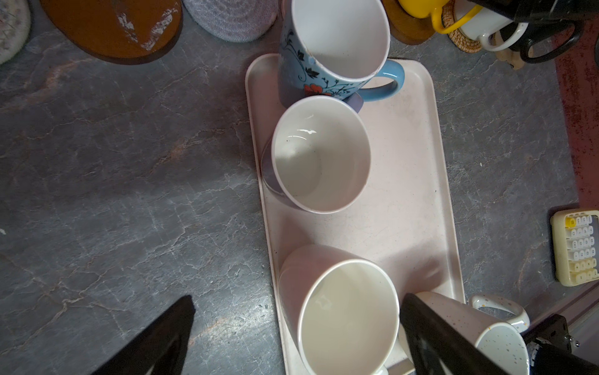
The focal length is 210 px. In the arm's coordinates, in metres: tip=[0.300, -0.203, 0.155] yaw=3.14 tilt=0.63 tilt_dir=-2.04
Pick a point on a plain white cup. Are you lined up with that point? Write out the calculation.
Plain white cup: at (329, 336)
Where the gripper would land if lowered straight down: (256, 246)
Offset right in the image ≈ 0.057 m
Offset up in the image ≈ -0.067 m
Image right, in the arm's axes = (cos(yaw), sin(yaw)) = (cos(3.14), sin(3.14)) = (-1.000, 0.002)
Image up, in the arm's axes = (-sin(yaw), cos(yaw)) = (-0.002, -1.000)
Move = offset right × image right + offset up × image up = 0.057 × (-1.000, 0.002) + (-0.067) × (-0.002, -1.000) = (-0.057, 0.067) m
Goal = tip + move = (0.300, -0.203) + (-0.057, 0.067) = (0.243, -0.136) m
Length of the move = √((-0.057)² + 0.067²) = 0.088 m
Lined up (within 0.02 m)? 0.088 ≥ 0.02, so no
